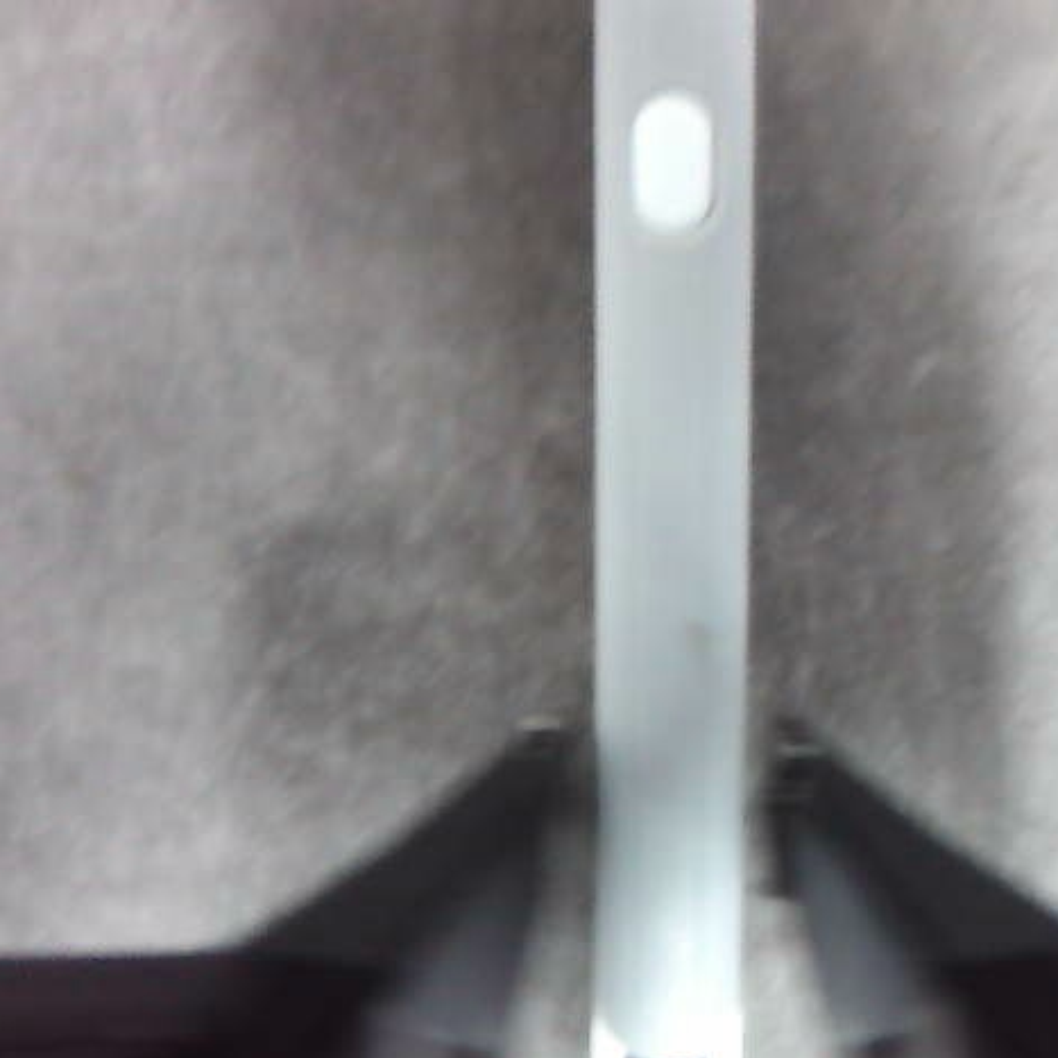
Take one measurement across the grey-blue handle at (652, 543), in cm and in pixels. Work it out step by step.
True size ≈ 1.9 cm
Opposite edges: (594, 543), (748, 544)
Size in the image = sqrt((748 - 594)^2 + (544 - 543)^2) = 154 px
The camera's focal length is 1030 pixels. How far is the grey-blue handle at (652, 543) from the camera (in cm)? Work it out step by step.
Depth = focal length * true size / size in the image = 1030 * 1.9 / 154 = 12.7 cm
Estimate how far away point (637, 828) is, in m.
0.122
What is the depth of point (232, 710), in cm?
13.3
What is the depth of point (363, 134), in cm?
13.6
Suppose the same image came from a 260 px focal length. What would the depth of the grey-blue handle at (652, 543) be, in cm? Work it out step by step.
Depth = focal length * true size / size in the image = 260 * 1.9 / 154 = 3.2 cm
